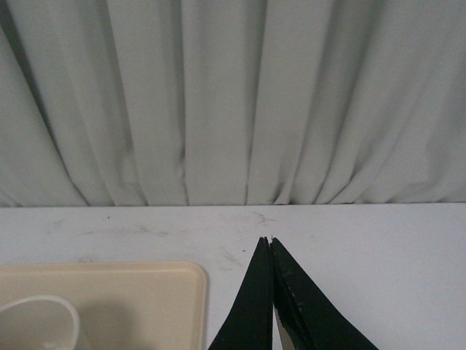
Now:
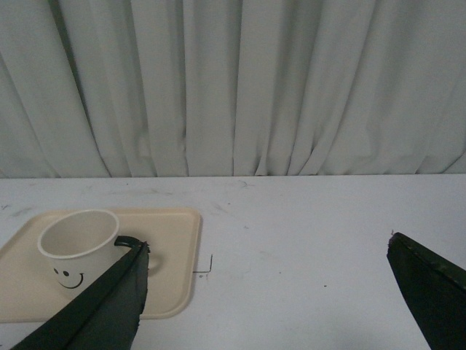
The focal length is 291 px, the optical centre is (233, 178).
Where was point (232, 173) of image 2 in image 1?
[245, 202]
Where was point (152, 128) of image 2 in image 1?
[139, 149]
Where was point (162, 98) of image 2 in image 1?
[152, 109]
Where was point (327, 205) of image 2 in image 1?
[375, 253]
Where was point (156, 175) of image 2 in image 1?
[146, 203]
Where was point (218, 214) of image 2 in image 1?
[229, 269]
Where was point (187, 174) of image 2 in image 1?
[187, 203]
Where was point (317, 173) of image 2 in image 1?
[353, 202]
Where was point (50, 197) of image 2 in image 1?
[3, 239]
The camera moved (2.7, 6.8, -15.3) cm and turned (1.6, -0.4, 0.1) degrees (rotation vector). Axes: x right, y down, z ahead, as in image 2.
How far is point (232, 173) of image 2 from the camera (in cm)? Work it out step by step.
In image 1: (245, 202)
Lens distortion: small
Without the rotation = (245, 202) rotated by (-1.6, 0.4, -0.1) degrees = (247, 210)
Parallax in y = 210 - 173 = 37 px
Pixels from centre = 210 - 178 = 32 px
Depth = (focal length × move down - pixels from centre × move ahead) / parallax = (291 × 6.8 - 32 × (-15.3)) / 37 = (1978.8 - (-489.6)) / 37 = 2468.4 / 37 = 66.7 cm
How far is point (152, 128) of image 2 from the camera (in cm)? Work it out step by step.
In image 1: (139, 149)
Lens distortion: small
Without the rotation = (139, 149) rotated by (-1.6, 0.4, -0.1) degrees = (141, 157)
Parallax in y = 157 - 128 = 29 px
Pixels from centre = 157 - 178 = -21 px
Depth = (focal length × move down - pixels from centre × move ahead) / parallax = (291 × 6.8 - (-21) × (-15.3)) / 29 = (1978.8 - 321.3) / 29 = 1657.5 / 29 = 57.2 cm
